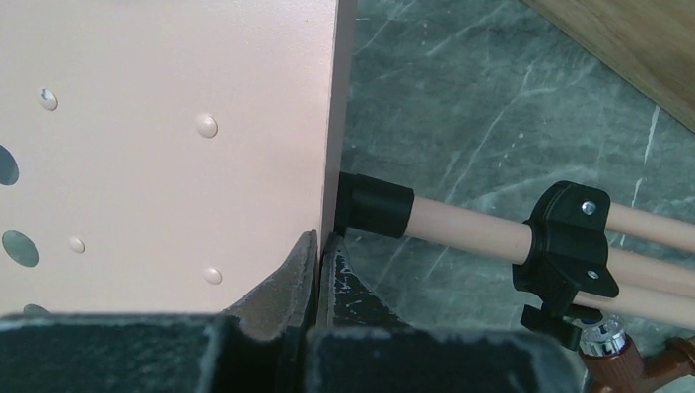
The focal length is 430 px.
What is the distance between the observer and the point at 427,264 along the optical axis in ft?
1.130

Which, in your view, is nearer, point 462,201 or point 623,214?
point 623,214

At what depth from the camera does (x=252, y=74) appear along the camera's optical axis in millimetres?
133

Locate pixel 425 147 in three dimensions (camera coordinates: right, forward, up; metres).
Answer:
(0.064, 0.351, 0.041)

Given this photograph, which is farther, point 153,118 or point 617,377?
point 617,377

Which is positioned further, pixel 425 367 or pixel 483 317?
pixel 483 317

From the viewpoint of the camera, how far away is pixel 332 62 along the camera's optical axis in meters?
0.125

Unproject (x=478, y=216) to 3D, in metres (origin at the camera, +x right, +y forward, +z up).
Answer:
(0.058, 0.191, -0.009)

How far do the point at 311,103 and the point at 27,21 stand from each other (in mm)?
107

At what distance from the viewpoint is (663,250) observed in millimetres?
338

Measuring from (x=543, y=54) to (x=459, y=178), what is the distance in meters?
0.126

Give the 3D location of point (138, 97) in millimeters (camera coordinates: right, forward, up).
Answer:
(-72, 145, 34)

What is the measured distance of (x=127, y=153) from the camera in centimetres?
15.3

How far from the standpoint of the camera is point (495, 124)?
0.350m

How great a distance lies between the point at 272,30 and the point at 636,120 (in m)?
0.340

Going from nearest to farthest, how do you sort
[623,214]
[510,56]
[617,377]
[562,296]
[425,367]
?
[425,367]
[562,296]
[623,214]
[617,377]
[510,56]

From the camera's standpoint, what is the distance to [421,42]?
14.03 inches

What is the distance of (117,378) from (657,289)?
21.6cm

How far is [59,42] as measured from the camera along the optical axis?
145 millimetres

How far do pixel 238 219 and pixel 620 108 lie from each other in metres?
0.338

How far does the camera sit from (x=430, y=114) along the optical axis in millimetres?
352

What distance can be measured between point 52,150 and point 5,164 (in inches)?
1.06

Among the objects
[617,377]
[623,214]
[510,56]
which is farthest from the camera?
[510,56]
